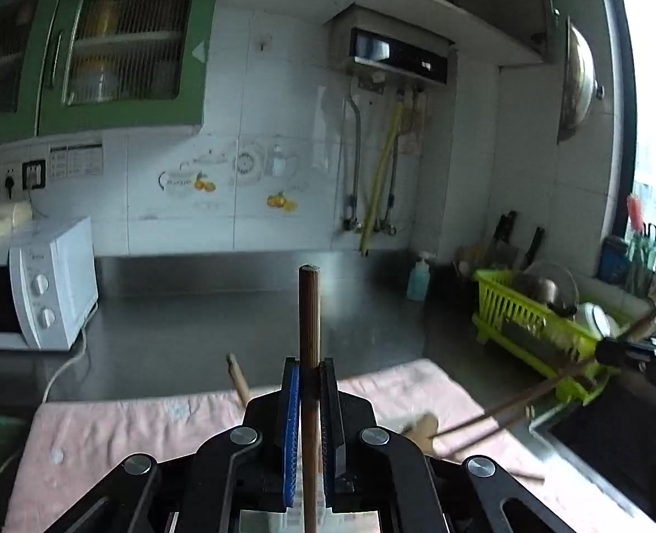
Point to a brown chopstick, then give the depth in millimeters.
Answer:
[310, 367], 114 millimeters

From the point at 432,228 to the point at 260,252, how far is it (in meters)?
0.592

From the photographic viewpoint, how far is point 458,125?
3.377 ft

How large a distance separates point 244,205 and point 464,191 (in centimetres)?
74.0

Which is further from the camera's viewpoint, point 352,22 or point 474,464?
point 352,22

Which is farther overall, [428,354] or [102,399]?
[428,354]

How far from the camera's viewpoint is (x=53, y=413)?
0.394 metres

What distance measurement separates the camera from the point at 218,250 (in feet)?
3.330

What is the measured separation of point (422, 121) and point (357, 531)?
3.938ft

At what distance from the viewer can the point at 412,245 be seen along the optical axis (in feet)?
4.138

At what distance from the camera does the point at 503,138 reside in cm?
107.3

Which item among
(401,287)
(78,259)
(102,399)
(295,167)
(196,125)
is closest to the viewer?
(102,399)

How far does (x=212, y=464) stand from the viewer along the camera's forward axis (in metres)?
0.065

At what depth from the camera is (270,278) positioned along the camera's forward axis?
108.8cm

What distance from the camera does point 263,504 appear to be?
6.4 cm

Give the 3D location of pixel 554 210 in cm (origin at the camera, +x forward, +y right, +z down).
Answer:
(92.1, 72.5, -18.5)

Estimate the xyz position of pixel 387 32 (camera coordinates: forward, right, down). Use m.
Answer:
(0.803, 0.175, -0.665)

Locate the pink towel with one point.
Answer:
(114, 440)

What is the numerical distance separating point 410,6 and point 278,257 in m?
0.850
